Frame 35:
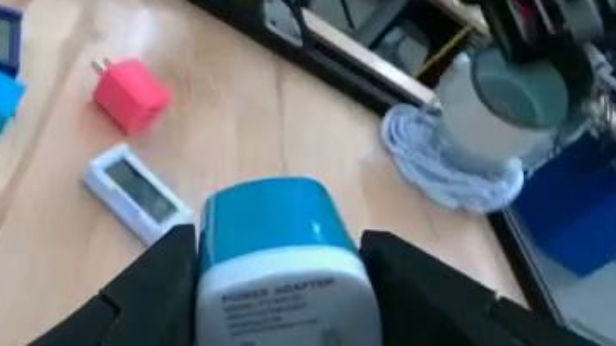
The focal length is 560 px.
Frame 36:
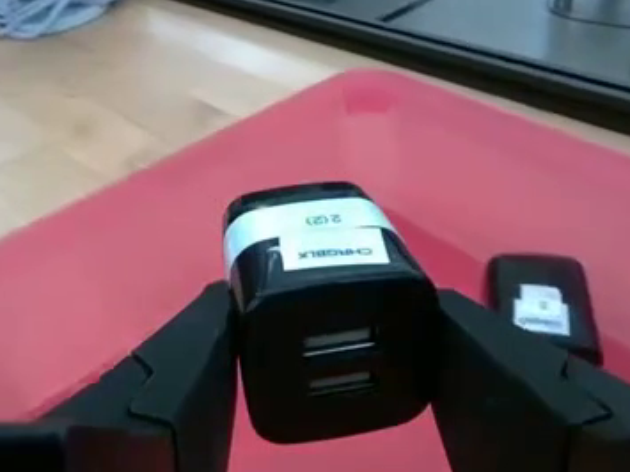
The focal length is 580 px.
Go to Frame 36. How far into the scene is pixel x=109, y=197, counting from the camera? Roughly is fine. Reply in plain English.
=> Roughly 20 centimeters from the viewpoint.
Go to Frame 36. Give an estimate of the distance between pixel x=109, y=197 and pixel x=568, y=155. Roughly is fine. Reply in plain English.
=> Estimated: 16 centimeters.
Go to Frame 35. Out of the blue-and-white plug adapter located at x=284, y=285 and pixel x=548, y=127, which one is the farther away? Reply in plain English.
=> Pixel x=548, y=127 is further.
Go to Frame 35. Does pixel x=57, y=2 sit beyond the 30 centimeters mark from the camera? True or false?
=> True.
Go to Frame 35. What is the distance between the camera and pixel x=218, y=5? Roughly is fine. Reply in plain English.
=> I'd say 56 centimeters.
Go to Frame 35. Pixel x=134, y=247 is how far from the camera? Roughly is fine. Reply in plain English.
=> Roughly 30 centimeters.
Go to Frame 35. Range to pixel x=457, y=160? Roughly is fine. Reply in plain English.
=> 61 centimeters from the camera.
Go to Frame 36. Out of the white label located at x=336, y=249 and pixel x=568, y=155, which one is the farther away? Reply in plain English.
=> The farther one is pixel x=568, y=155.
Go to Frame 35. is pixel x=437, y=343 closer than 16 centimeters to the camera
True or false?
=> True.
